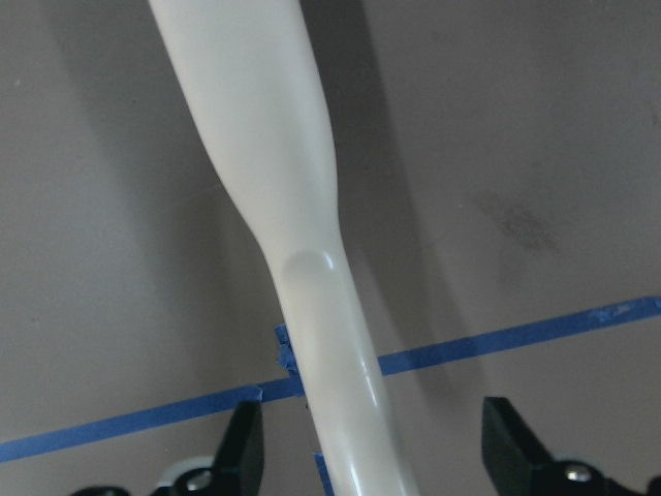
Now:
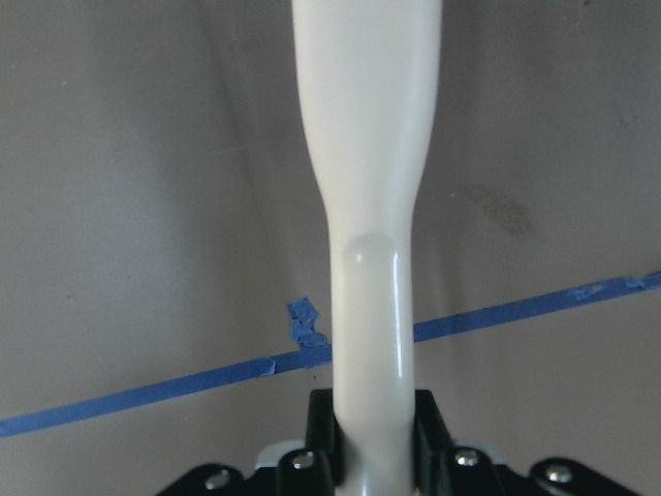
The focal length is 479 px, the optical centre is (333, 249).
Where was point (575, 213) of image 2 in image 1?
[600, 225]
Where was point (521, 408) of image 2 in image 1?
hidden
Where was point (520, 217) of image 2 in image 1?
[536, 230]
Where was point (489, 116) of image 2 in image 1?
[502, 116]
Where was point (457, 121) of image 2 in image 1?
[465, 122]
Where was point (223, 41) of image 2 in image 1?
hidden
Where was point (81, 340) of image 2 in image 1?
[49, 366]
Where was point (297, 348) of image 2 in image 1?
[287, 375]
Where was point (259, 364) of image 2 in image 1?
[245, 392]
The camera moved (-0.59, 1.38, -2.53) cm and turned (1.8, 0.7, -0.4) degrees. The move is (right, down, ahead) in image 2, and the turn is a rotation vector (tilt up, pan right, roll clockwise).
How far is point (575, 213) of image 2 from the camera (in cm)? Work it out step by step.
Same point in image 1: (600, 225)
Lens distortion: small
Corrected for the turn = (600, 225) rotated by (-1.8, -0.7, 0.4) degrees = (592, 242)
Parallax in y = 242 - 213 = 29 px
Pixels from centre = 242 - 249 = -7 px
Depth = (focal length × move down - pixels from centre × move ahead) / parallax = (479 × 1.38 - (-7) × (-2.53)) / 29 = (661.02 - 17.71) / 29 = 643.31 / 29 = 22.2 cm
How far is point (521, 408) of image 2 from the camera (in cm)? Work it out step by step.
Same point in image 1: hidden, so can't triangulate
Depth ≈ 24.5 cm
